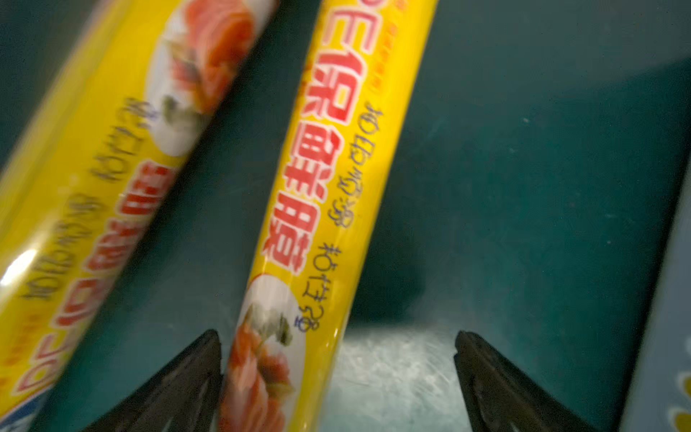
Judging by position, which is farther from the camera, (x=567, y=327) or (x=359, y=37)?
(x=567, y=327)

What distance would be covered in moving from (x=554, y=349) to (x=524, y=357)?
0.050 feet

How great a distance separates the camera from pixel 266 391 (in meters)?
0.071

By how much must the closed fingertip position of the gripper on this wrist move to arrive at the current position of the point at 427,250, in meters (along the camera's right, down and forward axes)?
(0.041, -0.032, 0.020)

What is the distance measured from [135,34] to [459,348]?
150 mm

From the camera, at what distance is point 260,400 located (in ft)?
0.234

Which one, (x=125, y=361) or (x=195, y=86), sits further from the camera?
(x=125, y=361)

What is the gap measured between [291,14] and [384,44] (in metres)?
0.054

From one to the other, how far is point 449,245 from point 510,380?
54 mm

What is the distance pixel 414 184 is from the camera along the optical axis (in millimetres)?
114

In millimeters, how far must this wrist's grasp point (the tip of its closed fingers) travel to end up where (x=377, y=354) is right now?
31

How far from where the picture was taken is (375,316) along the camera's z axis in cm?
11.5

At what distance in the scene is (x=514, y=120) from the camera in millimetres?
115

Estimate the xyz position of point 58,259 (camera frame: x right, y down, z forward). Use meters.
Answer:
(-0.089, 0.015, 0.076)

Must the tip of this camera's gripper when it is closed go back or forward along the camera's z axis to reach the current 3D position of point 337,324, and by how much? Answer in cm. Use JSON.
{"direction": "back", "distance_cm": 1.9}

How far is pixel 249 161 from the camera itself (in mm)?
104

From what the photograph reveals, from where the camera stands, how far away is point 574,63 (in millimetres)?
115

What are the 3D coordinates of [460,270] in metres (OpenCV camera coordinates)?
(0.057, 0.028, 0.116)

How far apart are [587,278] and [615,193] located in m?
0.041

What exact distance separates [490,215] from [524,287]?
0.038 m

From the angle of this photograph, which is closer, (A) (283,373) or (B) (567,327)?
(A) (283,373)

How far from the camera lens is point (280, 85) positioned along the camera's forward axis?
0.338ft

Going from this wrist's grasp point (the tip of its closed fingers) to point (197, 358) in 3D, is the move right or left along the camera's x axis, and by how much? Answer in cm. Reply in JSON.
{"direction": "left", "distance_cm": 4.6}

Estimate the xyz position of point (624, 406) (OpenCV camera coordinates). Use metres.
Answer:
(0.140, 0.091, 0.119)

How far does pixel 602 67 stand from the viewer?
0.378 feet
